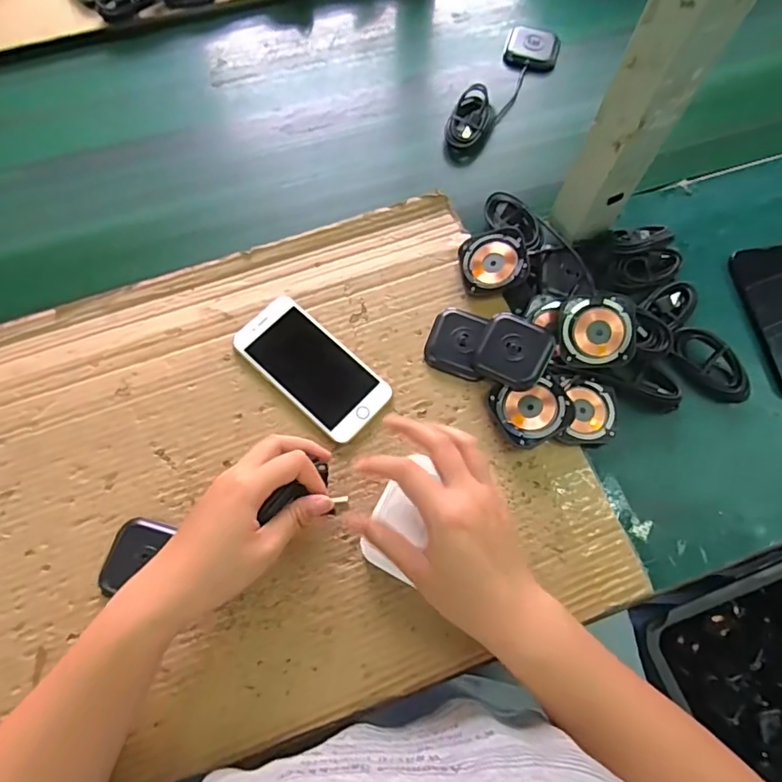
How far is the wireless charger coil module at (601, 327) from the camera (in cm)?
44.5
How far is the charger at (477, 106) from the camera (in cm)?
58.8
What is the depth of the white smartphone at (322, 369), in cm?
45.3
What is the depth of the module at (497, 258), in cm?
48.3
